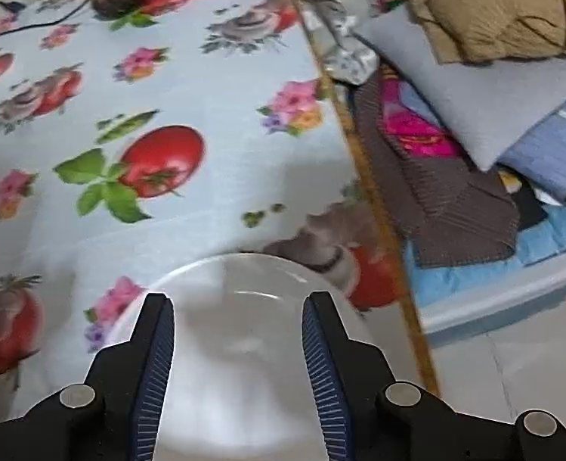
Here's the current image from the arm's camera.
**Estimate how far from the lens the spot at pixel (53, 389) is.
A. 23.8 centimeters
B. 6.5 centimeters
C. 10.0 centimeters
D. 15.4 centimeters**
A.

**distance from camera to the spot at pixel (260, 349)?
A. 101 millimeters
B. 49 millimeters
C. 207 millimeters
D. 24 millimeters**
C.

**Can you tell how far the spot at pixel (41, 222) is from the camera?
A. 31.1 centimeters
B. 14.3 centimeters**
A.

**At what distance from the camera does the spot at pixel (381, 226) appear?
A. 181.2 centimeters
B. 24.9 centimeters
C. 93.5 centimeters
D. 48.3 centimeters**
B.

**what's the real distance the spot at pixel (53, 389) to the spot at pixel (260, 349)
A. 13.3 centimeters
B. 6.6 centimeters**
A.

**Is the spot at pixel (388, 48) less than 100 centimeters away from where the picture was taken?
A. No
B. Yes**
B.

